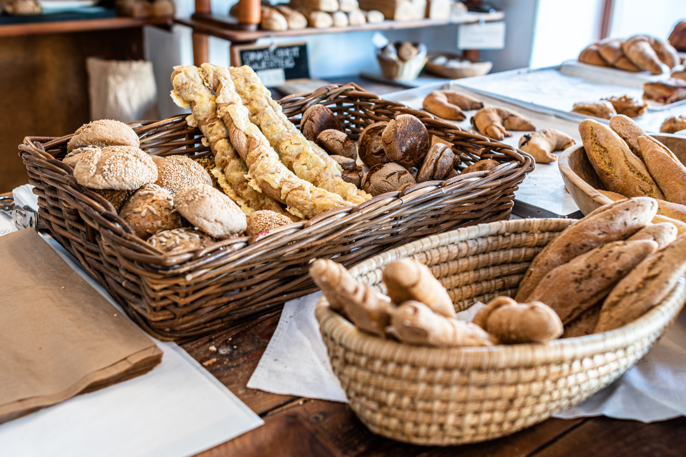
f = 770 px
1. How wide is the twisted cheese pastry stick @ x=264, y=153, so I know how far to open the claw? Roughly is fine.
35 millimeters
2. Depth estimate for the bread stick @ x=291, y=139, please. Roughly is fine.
962 millimeters
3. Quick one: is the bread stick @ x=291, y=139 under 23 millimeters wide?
no
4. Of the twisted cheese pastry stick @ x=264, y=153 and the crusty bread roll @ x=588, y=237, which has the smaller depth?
the crusty bread roll
